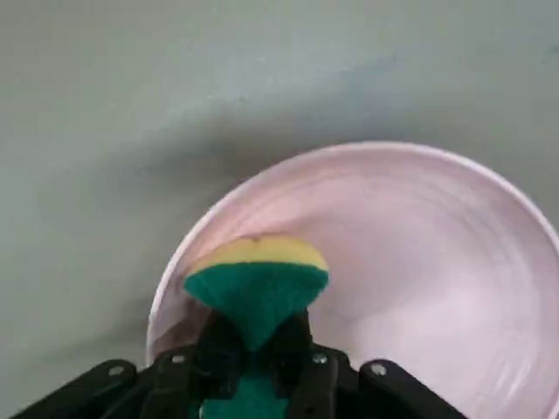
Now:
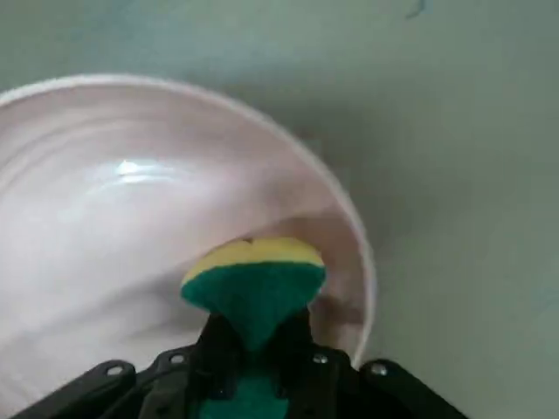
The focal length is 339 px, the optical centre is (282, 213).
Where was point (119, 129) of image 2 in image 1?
[357, 181]
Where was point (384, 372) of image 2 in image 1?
on the gripper
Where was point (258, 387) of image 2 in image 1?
moved
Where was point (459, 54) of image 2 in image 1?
out of view
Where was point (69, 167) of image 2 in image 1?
[304, 212]
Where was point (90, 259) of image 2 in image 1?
hidden
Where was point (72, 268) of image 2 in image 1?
hidden
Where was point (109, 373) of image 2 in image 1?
on the gripper
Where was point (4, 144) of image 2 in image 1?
[267, 193]
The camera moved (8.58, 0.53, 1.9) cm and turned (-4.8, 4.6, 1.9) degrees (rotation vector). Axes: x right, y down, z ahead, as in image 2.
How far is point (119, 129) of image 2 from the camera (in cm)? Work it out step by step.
Match in image 1: (357, 181)
Lens distortion: small
Corrected for the turn = (357, 181) rotated by (4.8, -4.6, -1.9) degrees = (328, 151)
Disparity in x = 328 - 119 = 209 px
Pixels from centre = 328 - 282 = 46 px
Depth = (focal length · move right - pixels from centre · move ahead) / disparity = (339 · 8.58 - 46 · 1.9) / 209 = (2908.62 - 87.4) / 209 = 2821.22 / 209 = 13.5 cm
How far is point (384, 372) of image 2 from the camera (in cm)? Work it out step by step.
Match in image 1: it moves with the camera, so can't triangulate
Depth ≈ 9.9 cm
